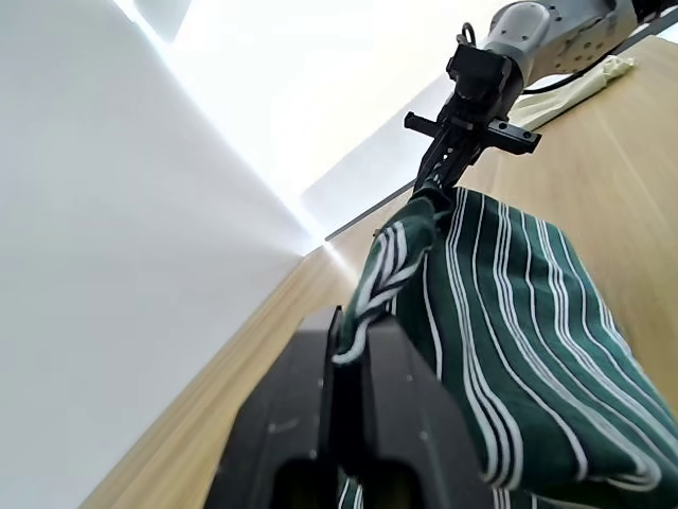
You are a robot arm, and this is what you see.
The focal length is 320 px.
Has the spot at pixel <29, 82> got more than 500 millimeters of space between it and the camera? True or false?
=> True
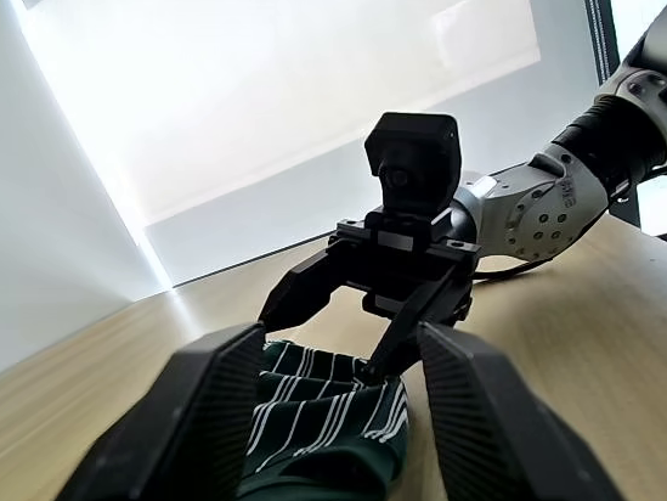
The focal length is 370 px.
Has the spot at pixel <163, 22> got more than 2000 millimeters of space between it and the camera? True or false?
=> False
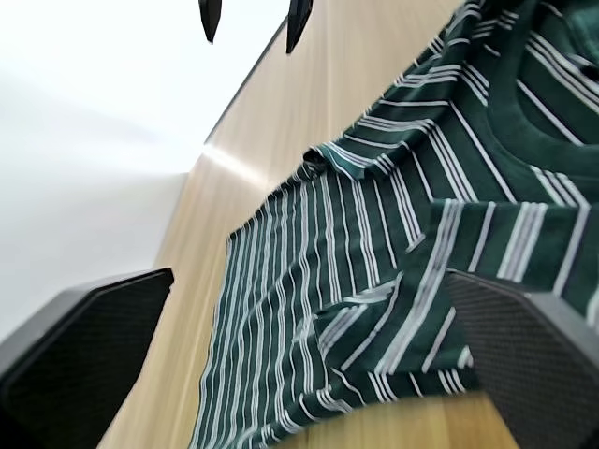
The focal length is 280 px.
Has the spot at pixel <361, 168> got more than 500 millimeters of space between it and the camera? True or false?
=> False
